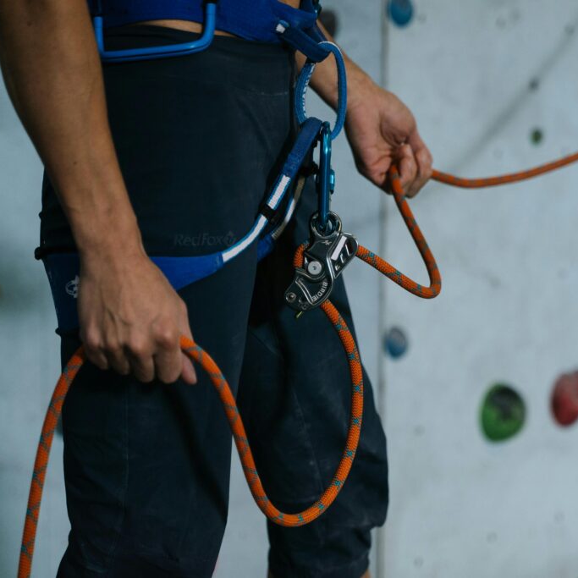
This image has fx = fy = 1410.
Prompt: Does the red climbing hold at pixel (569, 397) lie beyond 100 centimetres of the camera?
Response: Yes

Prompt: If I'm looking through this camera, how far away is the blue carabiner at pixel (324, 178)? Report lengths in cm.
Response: Around 121.7 centimetres

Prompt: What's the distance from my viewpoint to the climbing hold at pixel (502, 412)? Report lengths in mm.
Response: Around 2114 millimetres

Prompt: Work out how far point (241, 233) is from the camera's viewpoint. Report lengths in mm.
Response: Around 1156 millimetres

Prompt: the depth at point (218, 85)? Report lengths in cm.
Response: Around 112.7 centimetres

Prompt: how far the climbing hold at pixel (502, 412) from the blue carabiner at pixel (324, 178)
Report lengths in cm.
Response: Around 97.9 centimetres

